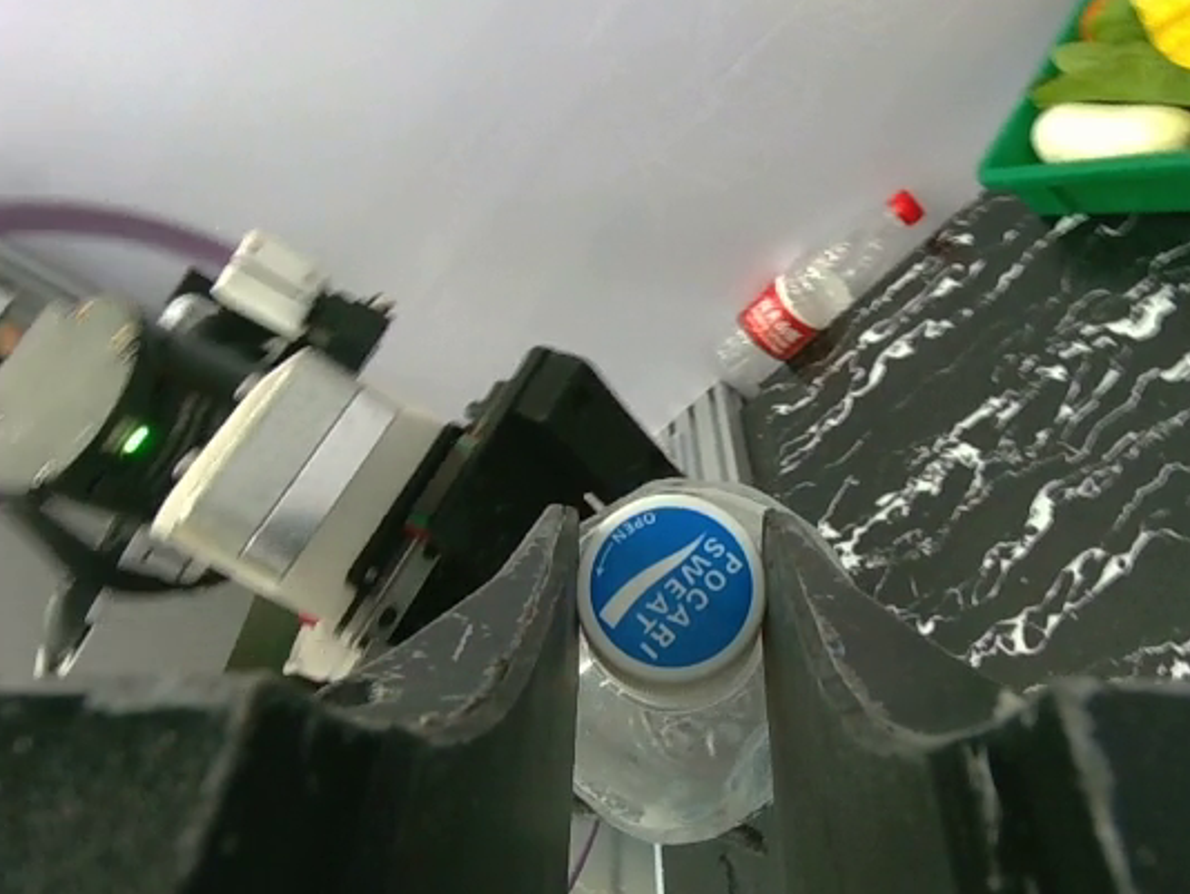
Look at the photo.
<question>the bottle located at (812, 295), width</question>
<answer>The bottle located at (812, 295): about 2.4 inches.</answer>
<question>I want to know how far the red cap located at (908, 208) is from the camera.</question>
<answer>I'd estimate 29.7 inches.</answer>
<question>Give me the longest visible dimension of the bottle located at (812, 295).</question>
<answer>Maybe 9.4 inches.</answer>
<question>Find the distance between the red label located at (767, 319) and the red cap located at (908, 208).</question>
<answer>It's about 6.2 inches.</answer>
